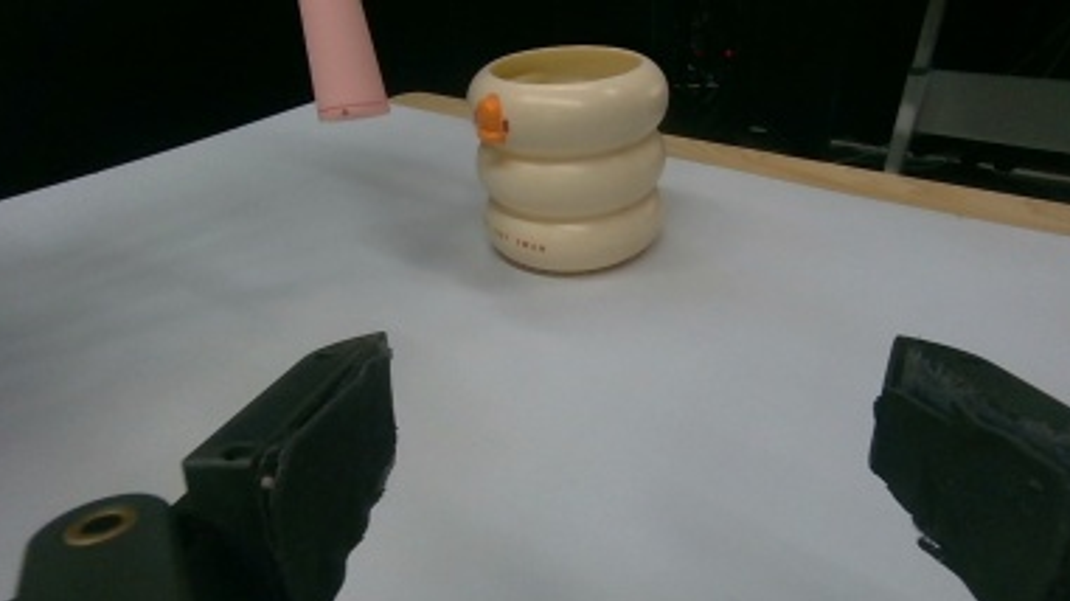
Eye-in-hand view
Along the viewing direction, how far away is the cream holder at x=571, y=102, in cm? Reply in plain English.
From the lens, the cream holder at x=571, y=102 is about 27.5 cm away.

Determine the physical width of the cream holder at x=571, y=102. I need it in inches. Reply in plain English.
To grasp the cream holder at x=571, y=102, the gripper must open about 3.7 in.

